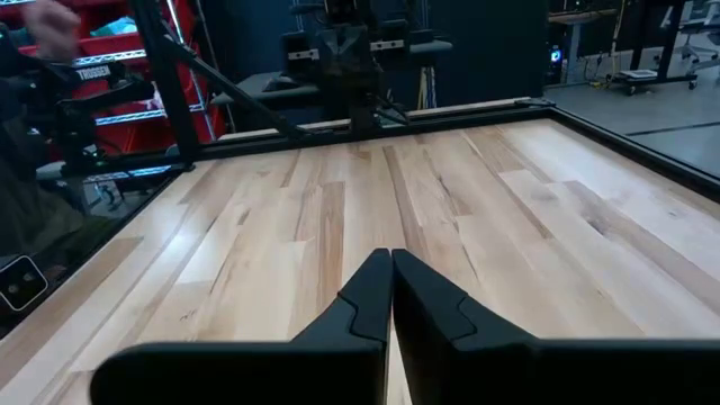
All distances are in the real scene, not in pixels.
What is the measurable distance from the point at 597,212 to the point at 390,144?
367 mm

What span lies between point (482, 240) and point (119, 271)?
1.268 feet

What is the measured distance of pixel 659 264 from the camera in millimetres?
299

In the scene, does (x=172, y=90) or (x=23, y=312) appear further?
(x=172, y=90)

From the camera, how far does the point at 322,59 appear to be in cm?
51.8

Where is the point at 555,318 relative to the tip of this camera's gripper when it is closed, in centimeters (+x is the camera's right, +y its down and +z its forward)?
(13.2, 6.5, 15.6)

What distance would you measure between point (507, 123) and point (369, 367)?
759 mm

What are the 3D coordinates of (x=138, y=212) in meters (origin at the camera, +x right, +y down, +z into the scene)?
(-0.327, 0.012, 0.536)

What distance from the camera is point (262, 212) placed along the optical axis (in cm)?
48.2

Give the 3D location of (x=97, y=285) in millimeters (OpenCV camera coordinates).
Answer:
(-273, 84, 376)

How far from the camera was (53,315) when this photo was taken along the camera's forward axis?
0.341 metres

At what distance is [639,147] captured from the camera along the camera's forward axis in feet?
1.625

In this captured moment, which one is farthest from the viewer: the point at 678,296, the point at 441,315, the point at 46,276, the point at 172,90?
the point at 172,90

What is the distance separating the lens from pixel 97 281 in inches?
15.04

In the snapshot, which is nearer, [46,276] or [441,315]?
[441,315]

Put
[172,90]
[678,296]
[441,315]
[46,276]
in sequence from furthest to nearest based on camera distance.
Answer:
[172,90]
[46,276]
[678,296]
[441,315]

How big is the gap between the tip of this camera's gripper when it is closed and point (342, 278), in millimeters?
235

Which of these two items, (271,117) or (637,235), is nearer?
(637,235)

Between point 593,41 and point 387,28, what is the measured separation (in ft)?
11.815

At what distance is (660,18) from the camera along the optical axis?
3066 mm

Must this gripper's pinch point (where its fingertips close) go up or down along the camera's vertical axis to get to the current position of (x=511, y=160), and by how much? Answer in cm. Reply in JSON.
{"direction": "up", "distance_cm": 8.3}

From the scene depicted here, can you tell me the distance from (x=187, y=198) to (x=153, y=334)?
0.300 metres

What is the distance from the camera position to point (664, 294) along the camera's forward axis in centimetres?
27.1

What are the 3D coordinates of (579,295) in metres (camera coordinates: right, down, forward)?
(0.172, 0.071, 0.283)

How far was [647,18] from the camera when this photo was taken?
3.072 m

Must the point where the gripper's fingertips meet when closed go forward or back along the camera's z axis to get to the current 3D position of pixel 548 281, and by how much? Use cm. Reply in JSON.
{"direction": "forward", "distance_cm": 19.1}

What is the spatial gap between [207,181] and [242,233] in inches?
8.89
